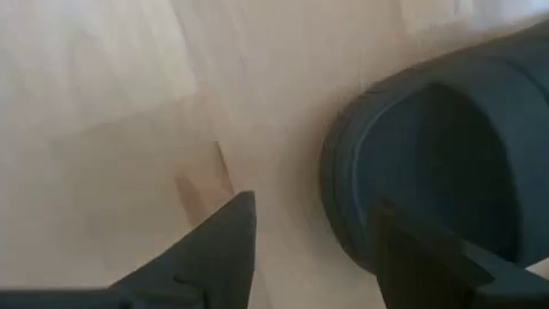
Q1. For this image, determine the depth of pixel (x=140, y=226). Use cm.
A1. 12.7 cm

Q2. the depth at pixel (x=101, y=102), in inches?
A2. 4.6 in

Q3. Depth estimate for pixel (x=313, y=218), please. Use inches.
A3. 6.2 in

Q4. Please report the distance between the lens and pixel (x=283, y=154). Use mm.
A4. 147 mm

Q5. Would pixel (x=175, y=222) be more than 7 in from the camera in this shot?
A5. no

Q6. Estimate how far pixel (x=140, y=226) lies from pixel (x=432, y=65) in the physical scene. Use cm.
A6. 12.9 cm

